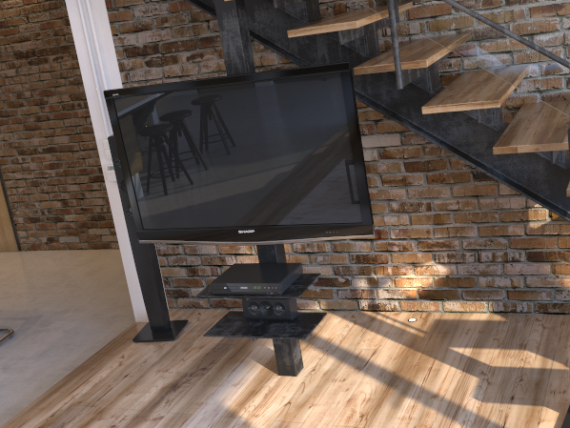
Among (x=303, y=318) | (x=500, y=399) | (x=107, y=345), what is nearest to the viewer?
(x=500, y=399)

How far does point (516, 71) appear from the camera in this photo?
10.4ft

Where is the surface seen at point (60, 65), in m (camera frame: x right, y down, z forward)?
(-1.93, -1.28, 7.23)

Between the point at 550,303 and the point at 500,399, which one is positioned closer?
the point at 500,399

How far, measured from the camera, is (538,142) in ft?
10.9

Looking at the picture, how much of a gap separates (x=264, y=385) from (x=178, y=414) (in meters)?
0.44

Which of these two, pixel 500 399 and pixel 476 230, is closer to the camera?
pixel 500 399

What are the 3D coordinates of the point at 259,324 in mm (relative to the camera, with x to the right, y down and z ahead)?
(-119, 521, 3968)

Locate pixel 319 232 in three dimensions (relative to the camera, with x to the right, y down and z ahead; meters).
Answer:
(0.15, 0.08, 3.72)

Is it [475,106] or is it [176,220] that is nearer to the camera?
[475,106]

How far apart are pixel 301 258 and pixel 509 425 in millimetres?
1750

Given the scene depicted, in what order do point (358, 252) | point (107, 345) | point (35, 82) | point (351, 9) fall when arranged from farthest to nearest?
point (35, 82) → point (107, 345) → point (358, 252) → point (351, 9)

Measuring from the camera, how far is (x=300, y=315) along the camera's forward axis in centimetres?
401

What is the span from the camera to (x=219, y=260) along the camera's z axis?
5.10 metres

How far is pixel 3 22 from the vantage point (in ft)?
24.0

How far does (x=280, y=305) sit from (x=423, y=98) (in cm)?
115

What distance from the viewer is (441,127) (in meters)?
3.86

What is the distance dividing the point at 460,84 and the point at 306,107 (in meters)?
0.77

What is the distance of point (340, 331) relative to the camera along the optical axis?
4.61m

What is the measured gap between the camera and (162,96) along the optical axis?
379cm

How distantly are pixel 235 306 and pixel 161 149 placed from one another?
156 cm

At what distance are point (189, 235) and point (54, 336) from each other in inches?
87.1

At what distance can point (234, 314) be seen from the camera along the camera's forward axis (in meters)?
4.14
